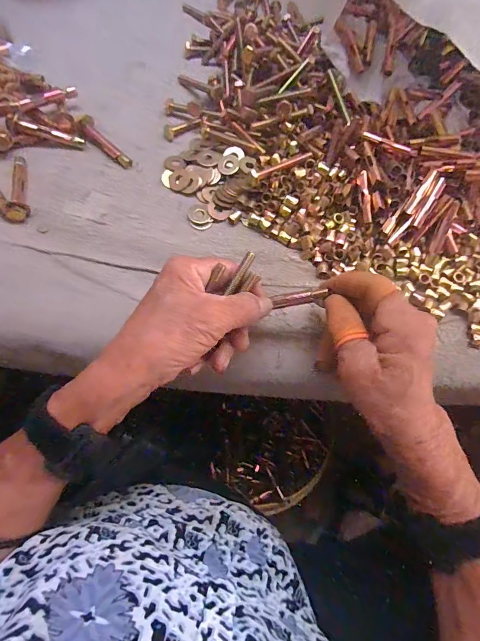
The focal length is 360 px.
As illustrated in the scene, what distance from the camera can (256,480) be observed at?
1.542ft

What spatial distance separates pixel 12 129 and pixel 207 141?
175mm

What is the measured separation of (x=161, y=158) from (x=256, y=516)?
0.34m

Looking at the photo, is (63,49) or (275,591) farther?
(63,49)

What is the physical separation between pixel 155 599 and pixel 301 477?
0.32 metres

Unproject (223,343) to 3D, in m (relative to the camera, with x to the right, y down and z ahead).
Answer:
(-0.012, 0.017, 0.256)

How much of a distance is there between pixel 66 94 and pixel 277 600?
18.54 inches

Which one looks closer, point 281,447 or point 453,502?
point 453,502

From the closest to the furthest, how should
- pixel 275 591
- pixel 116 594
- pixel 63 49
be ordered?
pixel 116 594, pixel 275 591, pixel 63 49

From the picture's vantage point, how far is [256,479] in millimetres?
470

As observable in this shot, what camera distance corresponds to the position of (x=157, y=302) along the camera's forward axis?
221mm

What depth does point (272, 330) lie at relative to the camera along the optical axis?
29.1 cm

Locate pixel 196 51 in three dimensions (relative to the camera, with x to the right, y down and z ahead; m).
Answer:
(-0.049, -0.300, 0.398)

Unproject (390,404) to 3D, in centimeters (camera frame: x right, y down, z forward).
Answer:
(9.3, 5.2, 22.0)

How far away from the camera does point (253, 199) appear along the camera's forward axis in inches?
12.80

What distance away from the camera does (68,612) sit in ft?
0.62

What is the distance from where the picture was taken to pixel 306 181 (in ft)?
1.04

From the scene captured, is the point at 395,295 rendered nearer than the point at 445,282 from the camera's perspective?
Yes

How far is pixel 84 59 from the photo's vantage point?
394mm

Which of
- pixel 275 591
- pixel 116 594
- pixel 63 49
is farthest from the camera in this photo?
pixel 63 49

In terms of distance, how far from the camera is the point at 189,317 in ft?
0.72

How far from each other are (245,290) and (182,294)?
4.9 cm
